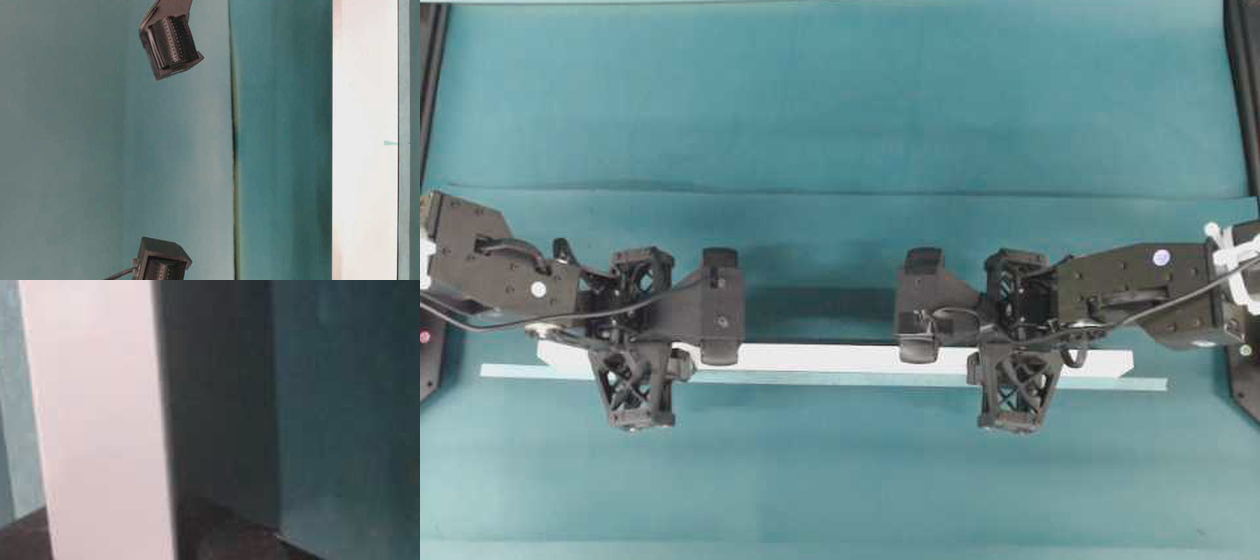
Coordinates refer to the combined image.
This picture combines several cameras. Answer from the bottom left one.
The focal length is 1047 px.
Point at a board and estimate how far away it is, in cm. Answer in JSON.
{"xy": [111, 556], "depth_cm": 12.3}
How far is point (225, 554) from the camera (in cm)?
12.3
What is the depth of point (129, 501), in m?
0.12
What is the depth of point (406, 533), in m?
0.17
